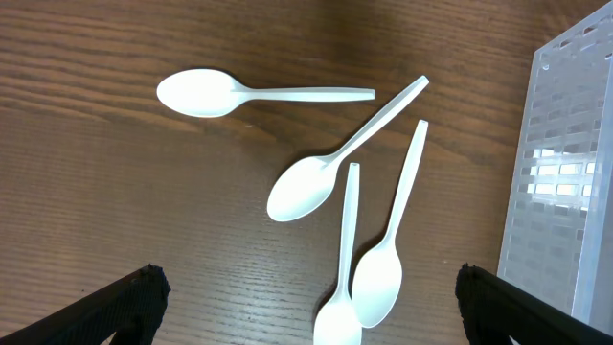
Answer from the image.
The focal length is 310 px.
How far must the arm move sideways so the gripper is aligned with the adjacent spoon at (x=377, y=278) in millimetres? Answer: right: 55
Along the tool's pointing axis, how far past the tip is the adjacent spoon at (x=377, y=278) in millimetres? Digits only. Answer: 114
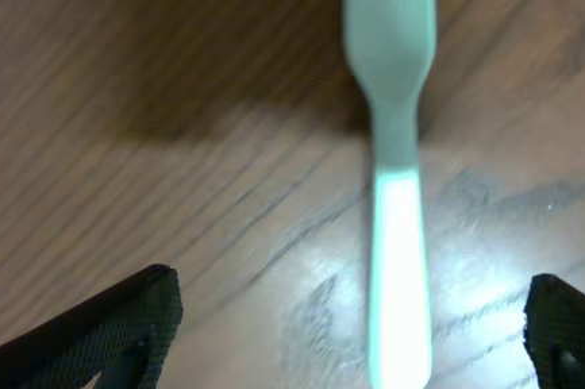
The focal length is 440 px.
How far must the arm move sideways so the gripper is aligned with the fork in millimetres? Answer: right: 11
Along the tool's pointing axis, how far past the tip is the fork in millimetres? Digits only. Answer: 57
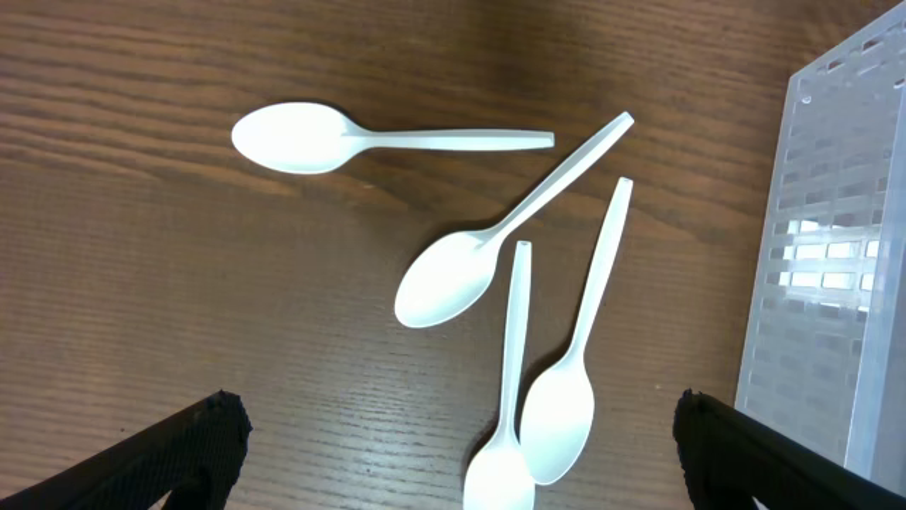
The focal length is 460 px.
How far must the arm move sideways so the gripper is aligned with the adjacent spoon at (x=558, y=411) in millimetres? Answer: right: 55
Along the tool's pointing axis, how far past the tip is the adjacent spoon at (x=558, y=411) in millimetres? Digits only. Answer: 114
